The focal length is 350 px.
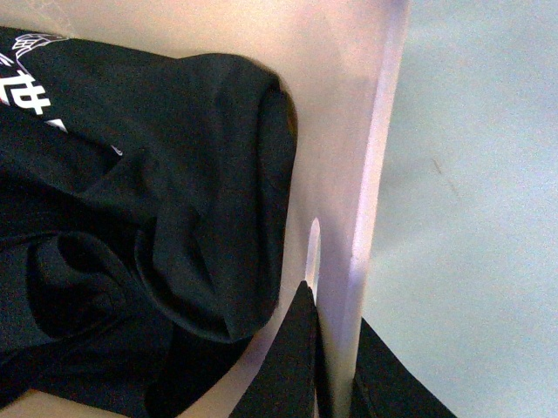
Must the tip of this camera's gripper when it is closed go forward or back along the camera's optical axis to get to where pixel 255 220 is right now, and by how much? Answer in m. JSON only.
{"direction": "forward", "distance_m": 0.090}

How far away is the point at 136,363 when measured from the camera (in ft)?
0.712

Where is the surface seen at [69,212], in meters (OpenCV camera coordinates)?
(-0.135, -0.001, 0.222)

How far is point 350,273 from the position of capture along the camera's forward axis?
69mm

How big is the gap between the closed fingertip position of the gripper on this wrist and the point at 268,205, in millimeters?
97

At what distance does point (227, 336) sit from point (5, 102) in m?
0.202

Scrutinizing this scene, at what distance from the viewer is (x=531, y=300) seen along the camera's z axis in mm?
334

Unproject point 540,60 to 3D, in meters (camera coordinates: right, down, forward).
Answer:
(0.245, -0.143, 0.322)

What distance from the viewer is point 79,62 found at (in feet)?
0.681

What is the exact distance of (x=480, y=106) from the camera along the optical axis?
1.064 feet

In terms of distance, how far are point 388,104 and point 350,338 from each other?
46 millimetres

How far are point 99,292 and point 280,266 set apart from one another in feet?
0.397

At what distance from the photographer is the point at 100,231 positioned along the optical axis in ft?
0.733

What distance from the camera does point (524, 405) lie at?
338 mm

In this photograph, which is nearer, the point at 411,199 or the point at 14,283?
the point at 14,283

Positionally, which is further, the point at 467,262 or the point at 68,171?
the point at 467,262

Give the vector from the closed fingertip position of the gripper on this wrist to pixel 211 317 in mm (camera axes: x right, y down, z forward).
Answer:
(-45, 34, 88)

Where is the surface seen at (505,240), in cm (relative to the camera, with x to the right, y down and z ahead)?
(21.7, 2.7, 33.1)

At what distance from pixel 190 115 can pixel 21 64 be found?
0.115 meters

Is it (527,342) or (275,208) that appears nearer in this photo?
(275,208)

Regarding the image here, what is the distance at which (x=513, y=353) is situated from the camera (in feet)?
1.104

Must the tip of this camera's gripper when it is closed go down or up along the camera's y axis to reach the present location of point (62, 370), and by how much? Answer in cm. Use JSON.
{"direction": "down", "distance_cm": 7.5}

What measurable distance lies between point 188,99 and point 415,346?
0.992ft

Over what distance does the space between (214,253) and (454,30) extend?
30.6cm

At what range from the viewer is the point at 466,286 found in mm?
333
